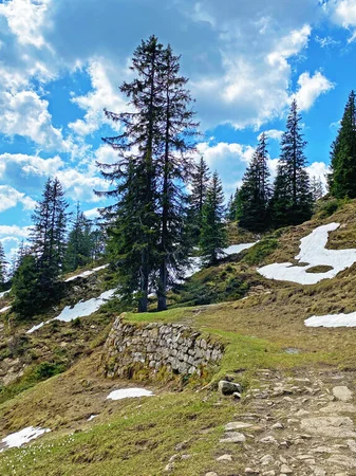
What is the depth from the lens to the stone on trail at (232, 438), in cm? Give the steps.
Edges: (219, 439), (246, 439)
Actual span across the line of sight ≈ 38.4 cm
Apparent span = 246 - 219 = 27 px
Focal length ≈ 350 px
Depth = focal length * actual span / apparent span = 350 * 38.4 / 27 = 497.8 cm
